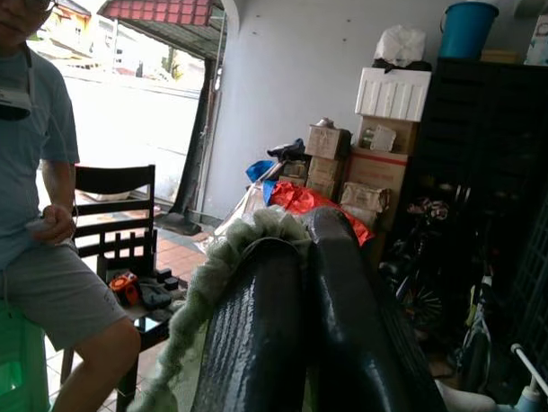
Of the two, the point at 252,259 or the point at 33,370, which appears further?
the point at 33,370

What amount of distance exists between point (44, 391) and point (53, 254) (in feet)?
1.445

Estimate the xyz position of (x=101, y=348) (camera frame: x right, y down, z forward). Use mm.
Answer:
(-437, 360, 917)

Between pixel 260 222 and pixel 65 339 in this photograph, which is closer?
pixel 260 222

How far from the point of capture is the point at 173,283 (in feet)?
4.675

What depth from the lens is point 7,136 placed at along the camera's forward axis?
84.2 centimetres

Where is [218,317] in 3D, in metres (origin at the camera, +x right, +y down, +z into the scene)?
(-0.010, 0.019, 0.064)

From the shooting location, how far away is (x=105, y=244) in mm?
1436

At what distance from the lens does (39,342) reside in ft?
3.313

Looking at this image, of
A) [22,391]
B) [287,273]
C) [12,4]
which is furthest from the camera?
[22,391]

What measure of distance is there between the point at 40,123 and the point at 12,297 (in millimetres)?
439

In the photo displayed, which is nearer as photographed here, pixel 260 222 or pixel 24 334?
pixel 260 222

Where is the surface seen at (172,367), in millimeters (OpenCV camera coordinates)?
(-22, 34, 78)

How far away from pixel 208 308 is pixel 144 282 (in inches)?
57.19

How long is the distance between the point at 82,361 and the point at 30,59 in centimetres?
75.2

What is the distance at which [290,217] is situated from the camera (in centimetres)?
7.8

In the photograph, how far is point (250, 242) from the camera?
0.075m

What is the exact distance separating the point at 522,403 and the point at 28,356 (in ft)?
5.097

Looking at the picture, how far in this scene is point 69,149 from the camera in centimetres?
100.5

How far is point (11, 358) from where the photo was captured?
96.1cm

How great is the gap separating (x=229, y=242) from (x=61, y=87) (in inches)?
42.61

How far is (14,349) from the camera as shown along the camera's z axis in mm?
961

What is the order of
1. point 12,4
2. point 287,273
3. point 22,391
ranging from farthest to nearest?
point 22,391 → point 12,4 → point 287,273
